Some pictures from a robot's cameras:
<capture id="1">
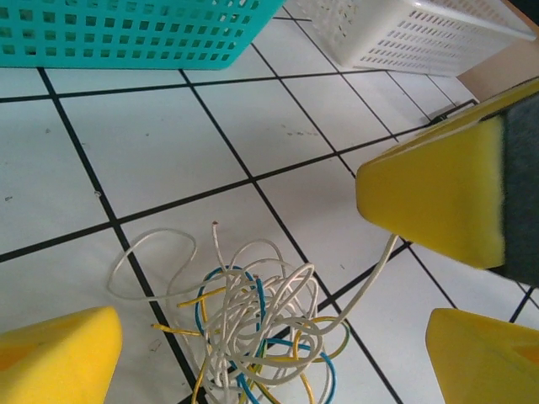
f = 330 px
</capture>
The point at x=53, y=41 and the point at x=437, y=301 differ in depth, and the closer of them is the point at x=53, y=41.
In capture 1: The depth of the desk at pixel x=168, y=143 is 232 millimeters.
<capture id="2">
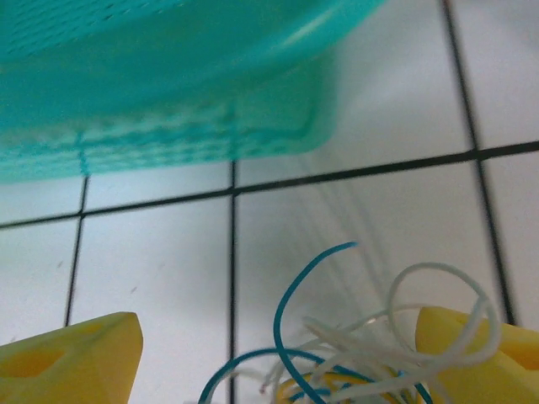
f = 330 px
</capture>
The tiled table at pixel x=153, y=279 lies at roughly 161 millimeters from the camera.
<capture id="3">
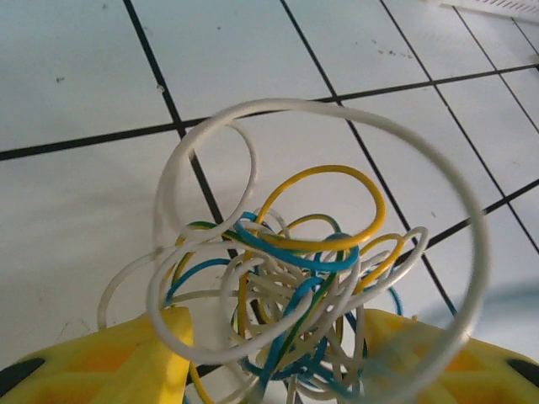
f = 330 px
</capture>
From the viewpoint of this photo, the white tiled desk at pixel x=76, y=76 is 144 millimeters away.
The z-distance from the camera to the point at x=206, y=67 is 173 millimeters.
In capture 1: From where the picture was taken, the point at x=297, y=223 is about 242 millimeters away.
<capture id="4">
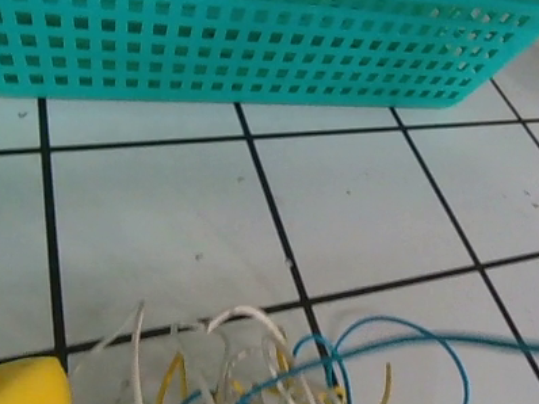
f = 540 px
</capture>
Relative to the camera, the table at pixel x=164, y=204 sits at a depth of 257 millimeters.
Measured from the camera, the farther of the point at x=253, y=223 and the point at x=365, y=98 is the point at x=365, y=98.
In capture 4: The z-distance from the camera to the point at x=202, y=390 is 203 millimeters.
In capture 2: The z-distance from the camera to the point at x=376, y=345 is 117 millimeters.
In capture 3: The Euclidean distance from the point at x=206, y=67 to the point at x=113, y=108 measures 54 millimeters.
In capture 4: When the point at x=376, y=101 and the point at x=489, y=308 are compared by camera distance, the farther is the point at x=376, y=101.
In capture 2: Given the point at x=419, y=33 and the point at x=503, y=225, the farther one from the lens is the point at x=419, y=33.
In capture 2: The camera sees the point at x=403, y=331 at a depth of 115 millimeters.
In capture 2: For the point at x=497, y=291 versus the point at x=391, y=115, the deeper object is the point at x=391, y=115.
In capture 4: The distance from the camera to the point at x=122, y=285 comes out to 229 millimeters.
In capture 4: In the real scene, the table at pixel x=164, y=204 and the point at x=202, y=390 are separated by 91 millimeters, point to point.
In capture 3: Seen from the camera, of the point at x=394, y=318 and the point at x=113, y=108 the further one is the point at x=113, y=108.
